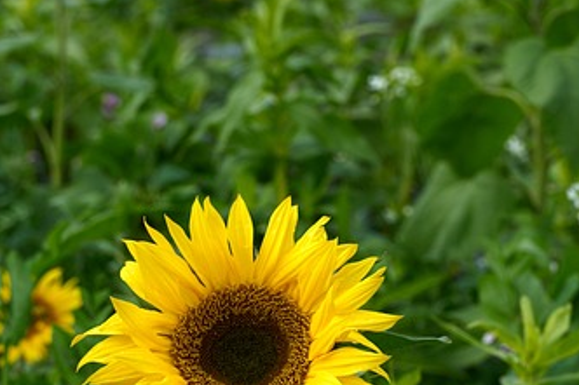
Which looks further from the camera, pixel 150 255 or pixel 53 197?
pixel 53 197

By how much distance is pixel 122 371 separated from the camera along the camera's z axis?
1000 millimetres

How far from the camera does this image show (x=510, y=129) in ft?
7.35

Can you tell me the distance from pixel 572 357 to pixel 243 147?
0.90 metres

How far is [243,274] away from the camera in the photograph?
3.60 ft

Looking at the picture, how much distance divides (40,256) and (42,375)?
0.60ft

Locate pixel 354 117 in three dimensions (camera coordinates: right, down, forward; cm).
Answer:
(15, -17, 270)

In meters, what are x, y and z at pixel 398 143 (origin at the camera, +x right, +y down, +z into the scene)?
(0.25, -0.11, 2.79)

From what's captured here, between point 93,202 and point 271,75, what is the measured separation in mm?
402

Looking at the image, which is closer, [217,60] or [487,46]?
[217,60]

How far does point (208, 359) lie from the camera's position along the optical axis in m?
1.06

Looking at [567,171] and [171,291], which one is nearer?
[171,291]

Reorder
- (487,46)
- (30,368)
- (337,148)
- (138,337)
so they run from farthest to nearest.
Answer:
(487,46) > (337,148) > (30,368) > (138,337)

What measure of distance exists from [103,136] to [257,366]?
120 cm

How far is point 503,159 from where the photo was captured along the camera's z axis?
2.51 metres

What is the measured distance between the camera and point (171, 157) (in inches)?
93.9

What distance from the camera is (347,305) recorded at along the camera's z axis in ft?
3.36

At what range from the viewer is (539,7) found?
2321 millimetres

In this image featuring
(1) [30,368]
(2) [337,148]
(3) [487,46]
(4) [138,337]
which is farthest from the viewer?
(3) [487,46]

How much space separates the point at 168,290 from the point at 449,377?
3.38 feet

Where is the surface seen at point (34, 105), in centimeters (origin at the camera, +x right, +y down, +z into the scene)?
(-56, -19, 267)

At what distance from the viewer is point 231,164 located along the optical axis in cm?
229

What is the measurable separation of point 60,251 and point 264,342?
695 mm
